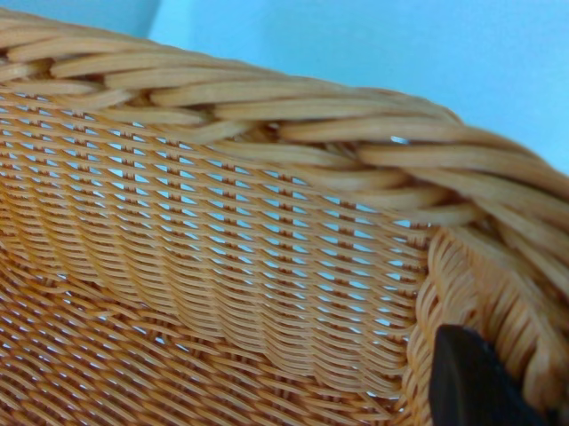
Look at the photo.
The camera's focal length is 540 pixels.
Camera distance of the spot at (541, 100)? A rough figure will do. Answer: 24 cm.
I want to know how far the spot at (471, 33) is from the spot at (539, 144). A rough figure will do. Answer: 6 cm.
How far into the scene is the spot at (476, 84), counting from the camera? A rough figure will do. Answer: 26 cm.
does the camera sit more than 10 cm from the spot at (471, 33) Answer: Yes.
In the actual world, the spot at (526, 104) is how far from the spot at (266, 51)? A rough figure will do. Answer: 16 cm.
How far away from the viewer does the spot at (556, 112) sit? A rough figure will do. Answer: 24 cm.
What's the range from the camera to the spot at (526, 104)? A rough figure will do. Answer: 25 cm.
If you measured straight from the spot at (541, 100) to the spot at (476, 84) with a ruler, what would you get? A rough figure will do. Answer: 3 cm.
